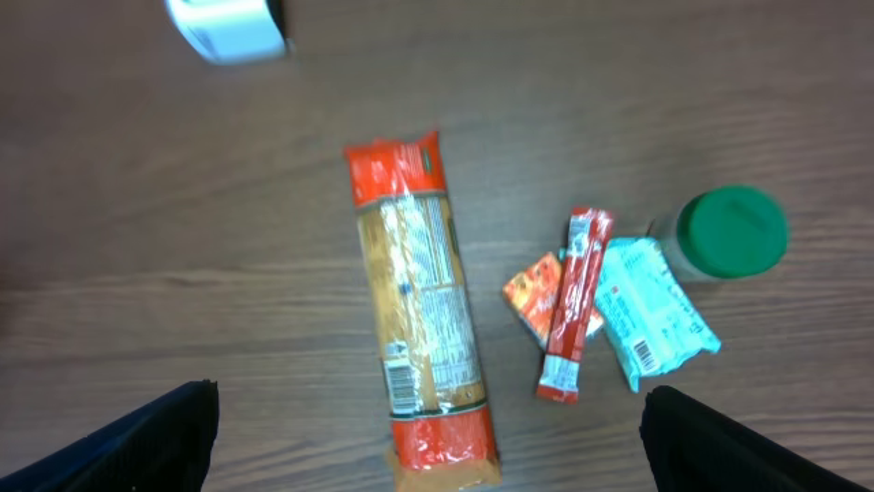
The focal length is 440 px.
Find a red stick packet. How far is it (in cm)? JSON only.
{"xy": [590, 230], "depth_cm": 36.4}
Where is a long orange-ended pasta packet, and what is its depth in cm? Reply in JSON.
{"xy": [444, 455], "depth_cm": 35.1}
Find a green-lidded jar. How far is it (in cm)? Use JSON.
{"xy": [724, 238], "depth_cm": 30.9}
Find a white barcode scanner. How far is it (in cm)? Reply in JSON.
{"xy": [232, 28], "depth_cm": 41.3}
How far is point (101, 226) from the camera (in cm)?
44.6
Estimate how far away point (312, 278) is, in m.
0.418
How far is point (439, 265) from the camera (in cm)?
37.5
